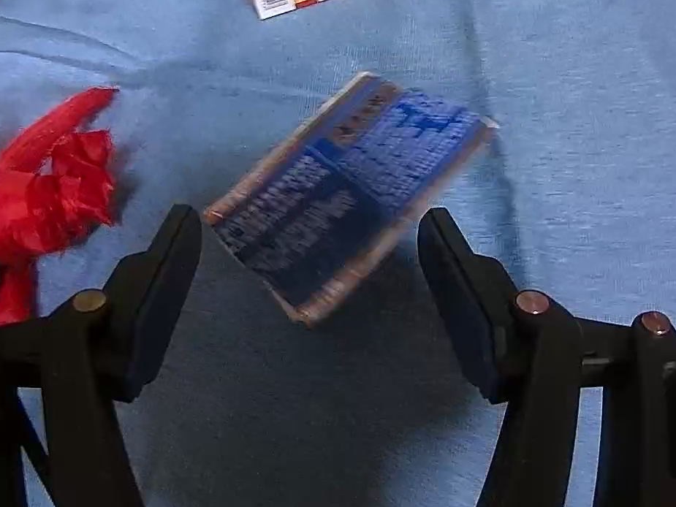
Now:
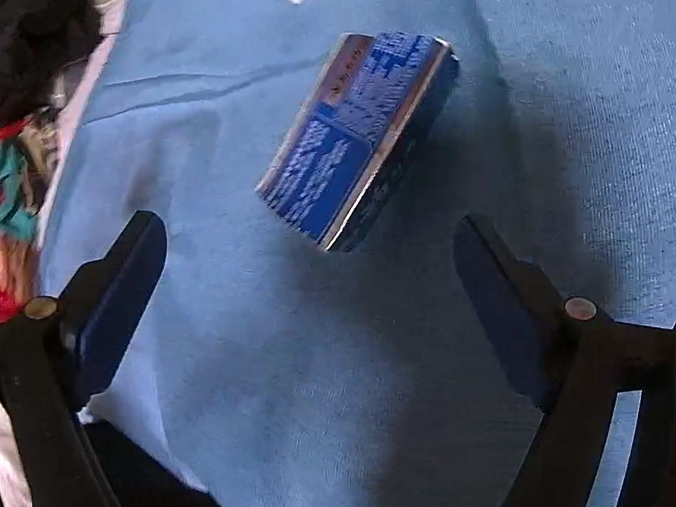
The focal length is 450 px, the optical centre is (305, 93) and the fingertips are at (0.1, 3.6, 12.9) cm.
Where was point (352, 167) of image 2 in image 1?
[357, 228]
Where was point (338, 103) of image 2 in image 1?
[345, 146]
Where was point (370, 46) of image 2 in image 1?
[396, 97]
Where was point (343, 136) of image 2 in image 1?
[348, 186]
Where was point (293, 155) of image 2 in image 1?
[268, 187]
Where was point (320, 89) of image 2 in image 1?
[318, 122]
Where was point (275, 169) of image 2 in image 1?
[239, 197]
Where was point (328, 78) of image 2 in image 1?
[332, 113]
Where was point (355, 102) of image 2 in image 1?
[371, 153]
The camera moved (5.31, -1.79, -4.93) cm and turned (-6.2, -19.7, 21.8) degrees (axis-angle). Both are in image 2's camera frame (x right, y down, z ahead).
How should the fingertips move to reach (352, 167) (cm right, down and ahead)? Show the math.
Match in image 1: (357, 228)
Lens distortion: small
Without the rotation = (357, 228) rotated by (6.2, 19.7, -21.8) degrees = (564, 128)
Parallax in x = 564 - 352 = 212 px
Pixels from centre = 564 - 305 = 259 px
Depth = (focal length · move right - pixels from centre · move ahead) / parallax = (450 · 5.31 - 259 · (-4.93)) / 212 = (2389.5 - (-1276.87)) / 212 = 3666.37 / 212 = 17.3 cm
Right of the camera = (x - centre x) · depth / focal length = (352 - 305) · 17.3 / 450 = 1.8 cm
Down from the camera = (y - centre y) · depth / focal length = (167 - 93) · 17.3 / 450 = 2.8 cm
Offset = (right, down, depth) - fingertips = (1.8, 2.8, 17.3) - (0.1, 3.6, 12.9) = (1.7, -0.8, 4.4) cm
Would the fingertips close on that exact spot? no
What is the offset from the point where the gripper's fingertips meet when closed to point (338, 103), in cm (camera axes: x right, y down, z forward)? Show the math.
Match in image 1: (345, 146)
Lens distortion: small
Without the rotation = (345, 146) rotated by (6.2, 19.7, -21.8) degrees = (518, 49)
Parallax in x = 518 - 338 = 180 px
Pixels from centre = 518 - 305 = 213 px
Depth = (focal length · move right - pixels from centre · move ahead) / parallax = (450 · 5.31 - 213 · (-4.93)) / 180 = (2389.5 - (-1050.09)) / 180 = 3439.59 / 180 = 19.1 cm
Right of the camera = (x - centre x) · depth / focal length = (338 - 305) · 19.1 / 450 = 1.4 cm
Down from the camera = (y - centre y) · depth / focal length = (103 - 93) · 19.1 / 450 = 0.4 cm
Offset = (right, down, depth) - fingertips = (1.4, 0.4, 19.1) - (0.1, 3.6, 12.9) = (1.3, -3.2, 6.2) cm
Would the fingertips close on that exact spot? no
